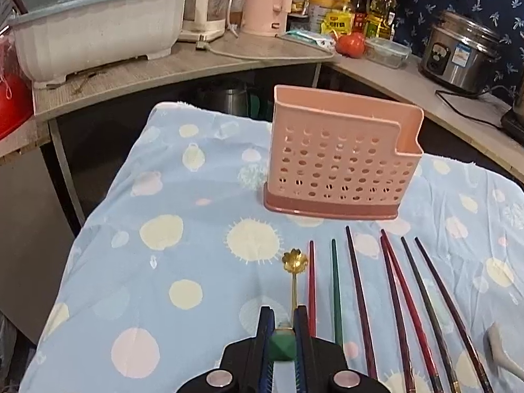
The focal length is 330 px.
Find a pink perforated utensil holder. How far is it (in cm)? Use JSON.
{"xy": [345, 153], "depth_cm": 35.2}
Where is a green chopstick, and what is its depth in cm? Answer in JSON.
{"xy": [336, 296], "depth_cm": 33.0}
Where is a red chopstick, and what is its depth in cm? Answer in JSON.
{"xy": [407, 294], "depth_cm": 34.1}
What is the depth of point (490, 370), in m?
0.281
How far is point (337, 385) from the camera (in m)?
0.070
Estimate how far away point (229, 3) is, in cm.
77.8
